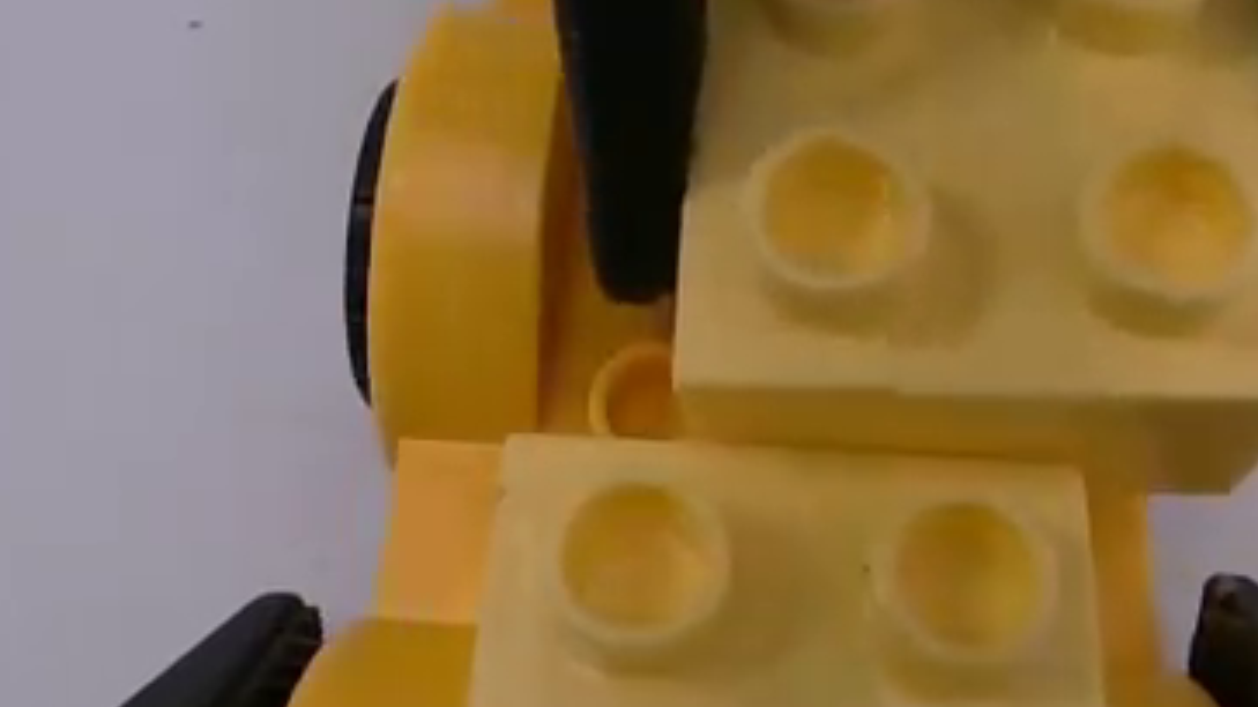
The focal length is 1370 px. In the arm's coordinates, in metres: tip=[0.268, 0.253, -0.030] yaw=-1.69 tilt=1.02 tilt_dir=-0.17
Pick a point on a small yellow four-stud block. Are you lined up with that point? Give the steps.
Small yellow four-stud block: at (982, 161)
Going straight down, the gripper lands at: (745, 670)
Error right in the picture ≈ 0.009 m
Error up in the picture ≈ 0.016 m
Picture right, in the arm's axes = (cos(yaw), sin(yaw)) = (cos(-1.69), sin(-1.69)) = (-0.119, -0.993)
Picture up, in the arm's axes = (-sin(yaw), cos(yaw)) = (0.993, -0.119)
Move = error right * picture right + error up * picture up = 0.009 * (-0.119, -0.993) + 0.016 * (0.993, -0.119) = (0.015, -0.011) m
Goal = tip + move = (0.268, 0.253) + (0.015, -0.011) = (0.283, 0.242) m
Length of the move = sqrt(0.015^2 + (-0.011)^2) = 0.019 m
Lined up (within 0.02 m)? 0.019 < 0.02, so yes
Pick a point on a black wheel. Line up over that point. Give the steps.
Black wheel: at (358, 254)
Going straight down, the gripper lands at: (745, 670)
Error right in the picture ≈ -0.027 m
Error up in the picture ≈ 0.022 m
Picture right, in the arm's axes = (cos(yaw), sin(yaw)) = (cos(-1.69), sin(-1.69)) = (-0.119, -0.993)
Picture up, in the arm's axes = (-sin(yaw), cos(yaw)) = (0.993, -0.119)
Move = error right * picture right + error up * picture up = -0.027 * (-0.119, -0.993) + 0.022 * (0.993, -0.119) = (0.025, 0.024) m
Goal = tip + move = (0.268, 0.253) + (0.025, 0.024) = (0.293, 0.277) m
Length of the move = sqrt(0.025^2 + 0.024^2) = 0.035 m
Lined up before moving (within 0.02 m)? 0.035 >= 0.02, so no
